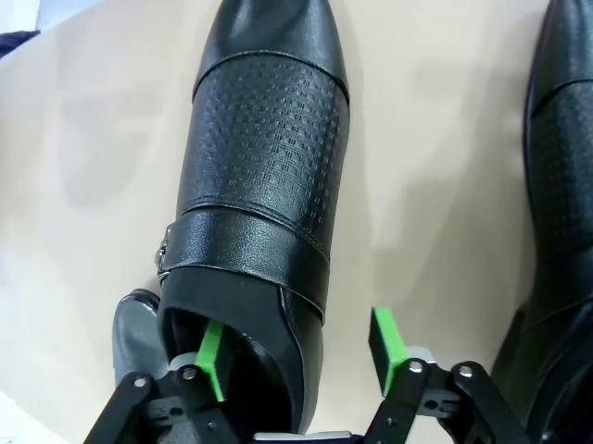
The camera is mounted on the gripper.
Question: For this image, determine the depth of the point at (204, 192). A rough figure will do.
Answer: 0.12 meters

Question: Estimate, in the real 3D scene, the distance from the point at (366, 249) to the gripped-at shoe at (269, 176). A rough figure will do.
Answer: 0.09 meters

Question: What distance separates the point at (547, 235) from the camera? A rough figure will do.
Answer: 0.13 meters

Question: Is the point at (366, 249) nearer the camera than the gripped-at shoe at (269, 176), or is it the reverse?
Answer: The gripped-at shoe at (269, 176)

